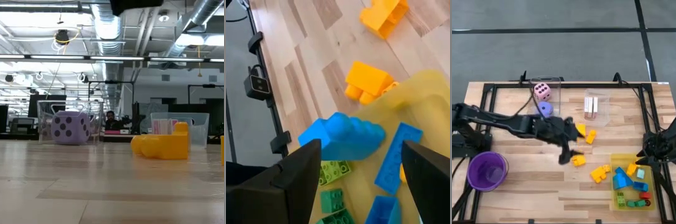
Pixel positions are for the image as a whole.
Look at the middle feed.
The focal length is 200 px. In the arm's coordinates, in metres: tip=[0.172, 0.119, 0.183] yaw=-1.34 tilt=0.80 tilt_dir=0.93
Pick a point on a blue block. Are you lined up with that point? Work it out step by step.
Blue block: at (342, 135)
Where the gripper would land if lowered vertically: (433, 155)
Gap right in the image ≈ -0.067 m
Gap up in the image ≈ 0.019 m
Image right, in the arm's axes = (cos(yaw), sin(yaw)) = (cos(-1.34), sin(-1.34)) = (0.229, -0.973)
Image up, in the arm's axes = (-sin(yaw), cos(yaw)) = (0.973, 0.229)
Move = gap right · image right + gap up · image up = -0.067 · (0.229, -0.973) + 0.019 · (0.973, 0.229) = (0.003, 0.070) m
New position = tip + move = (0.172, 0.119) + (0.003, 0.070) = (0.175, 0.189) m
Length of the move = √(0.003² + 0.070²) = 0.070 m
Lined up (within 0.02 m)? 0.070 ≥ 0.02, so no
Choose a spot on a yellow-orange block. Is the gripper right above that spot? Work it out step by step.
Yellow-orange block: at (370, 79)
Where the gripper would land if lowered vertically: (433, 155)
Gap right in the image ≈ -0.074 m
Gap up in the image ≈ 0.113 m
Image right, in the arm's axes = (cos(yaw), sin(yaw)) = (cos(-1.34), sin(-1.34)) = (0.229, -0.973)
Image up, in the arm's axes = (-sin(yaw), cos(yaw)) = (0.973, 0.229)
Move = gap right · image right + gap up · image up = -0.074 · (0.229, -0.973) + 0.113 · (0.973, 0.229) = (0.093, 0.098) m
New position = tip + move = (0.172, 0.119) + (0.093, 0.098) = (0.265, 0.217) m
Length of the move = √(0.093² + 0.098²) = 0.135 m
Lined up (within 0.02 m)? 0.135 ≥ 0.02, so no
